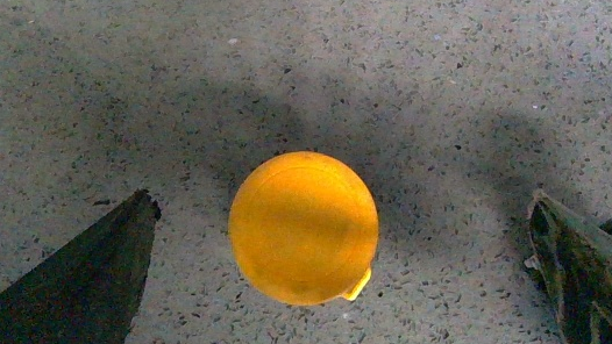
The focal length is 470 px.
From the look of it, the yellow button at (303, 227) is eleven centimetres from the camera.
The end effector points straight at the yellow button at (303, 227) after shifting one centimetre left and one centimetre down.
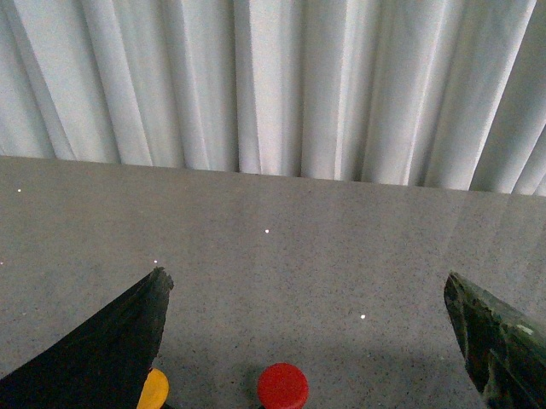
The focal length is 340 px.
From the look of it, the round red cap at (283, 385) is twenty-five centimetres from the camera.
The end effector points straight at the round red cap at (283, 385) after shifting zero centimetres left and seventeen centimetres down.
